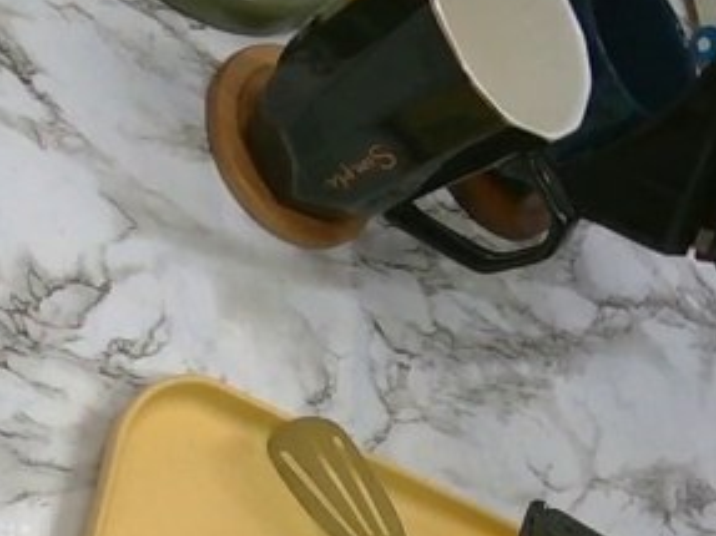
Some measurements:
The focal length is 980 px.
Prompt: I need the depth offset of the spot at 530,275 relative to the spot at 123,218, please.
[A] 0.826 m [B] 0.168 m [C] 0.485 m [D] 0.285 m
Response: [B]

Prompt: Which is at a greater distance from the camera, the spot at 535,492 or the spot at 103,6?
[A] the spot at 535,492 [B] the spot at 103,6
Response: [A]

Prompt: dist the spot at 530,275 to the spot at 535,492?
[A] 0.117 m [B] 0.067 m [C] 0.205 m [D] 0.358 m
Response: [A]

